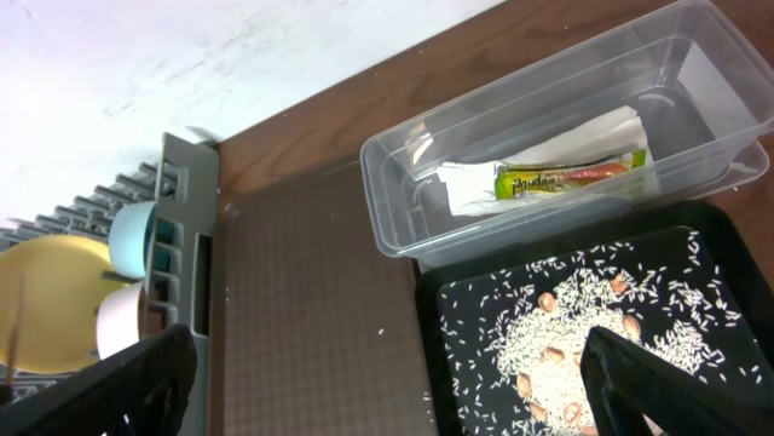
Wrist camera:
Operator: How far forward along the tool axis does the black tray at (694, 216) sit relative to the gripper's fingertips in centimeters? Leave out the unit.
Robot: 23.7
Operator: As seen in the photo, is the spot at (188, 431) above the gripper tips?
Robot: no
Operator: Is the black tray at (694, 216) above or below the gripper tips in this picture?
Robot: above
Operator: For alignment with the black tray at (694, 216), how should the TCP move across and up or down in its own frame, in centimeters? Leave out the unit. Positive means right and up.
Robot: +26.8, -6.8
